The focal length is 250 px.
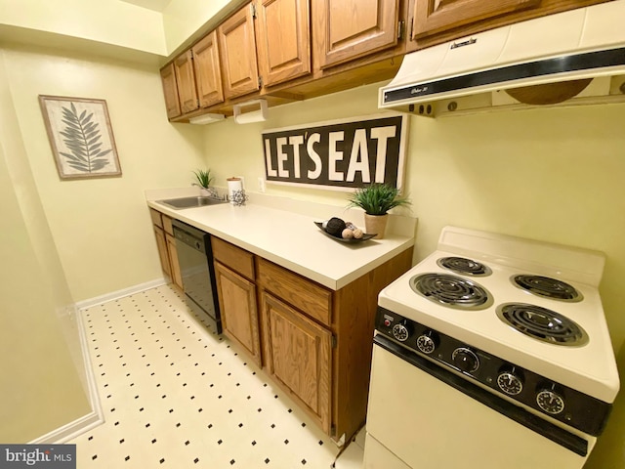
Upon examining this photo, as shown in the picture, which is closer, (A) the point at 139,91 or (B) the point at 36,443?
(B) the point at 36,443

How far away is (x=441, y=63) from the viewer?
0.74 meters

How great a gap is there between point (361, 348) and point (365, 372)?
0.17 meters

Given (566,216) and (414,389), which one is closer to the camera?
(414,389)

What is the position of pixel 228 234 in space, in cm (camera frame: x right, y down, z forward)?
(-46, 0, 136)

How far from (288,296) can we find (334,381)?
395 mm

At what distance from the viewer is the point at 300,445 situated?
1.22 meters

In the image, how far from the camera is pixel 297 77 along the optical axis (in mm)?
1200

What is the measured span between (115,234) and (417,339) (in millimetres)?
2783

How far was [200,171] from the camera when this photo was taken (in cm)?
277

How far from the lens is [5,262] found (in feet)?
3.38

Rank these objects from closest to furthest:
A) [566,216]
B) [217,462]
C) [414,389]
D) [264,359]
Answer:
[414,389]
[566,216]
[217,462]
[264,359]

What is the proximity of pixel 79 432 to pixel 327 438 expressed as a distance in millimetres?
1256

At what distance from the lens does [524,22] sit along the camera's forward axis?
65 centimetres

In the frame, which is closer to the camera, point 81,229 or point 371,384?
point 371,384

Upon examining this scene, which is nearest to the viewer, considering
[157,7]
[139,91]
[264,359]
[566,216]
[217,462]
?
[566,216]

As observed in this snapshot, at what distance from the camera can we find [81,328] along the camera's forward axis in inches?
79.0

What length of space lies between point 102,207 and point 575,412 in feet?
10.2

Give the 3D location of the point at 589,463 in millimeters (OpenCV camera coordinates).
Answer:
(984, 814, 887)

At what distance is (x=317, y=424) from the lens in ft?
3.89

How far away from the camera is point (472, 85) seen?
65 cm

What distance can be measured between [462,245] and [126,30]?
8.85ft

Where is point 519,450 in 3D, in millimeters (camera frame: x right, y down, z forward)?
(483, 506, 584)
